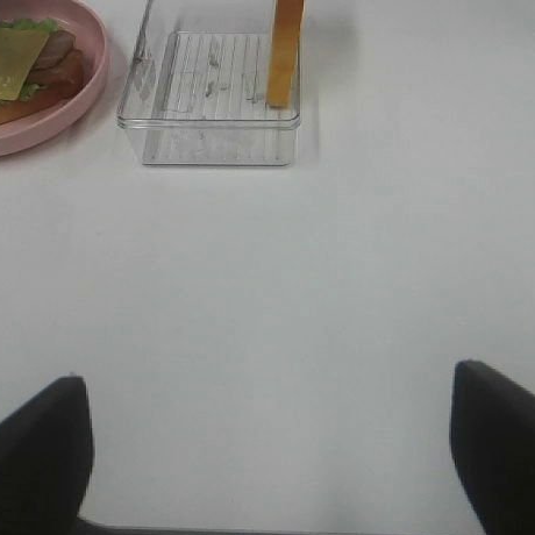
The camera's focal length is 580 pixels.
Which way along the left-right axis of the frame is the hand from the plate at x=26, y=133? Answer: right
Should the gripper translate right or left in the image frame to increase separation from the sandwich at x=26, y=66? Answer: right
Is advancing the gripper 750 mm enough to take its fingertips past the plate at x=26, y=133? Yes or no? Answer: yes
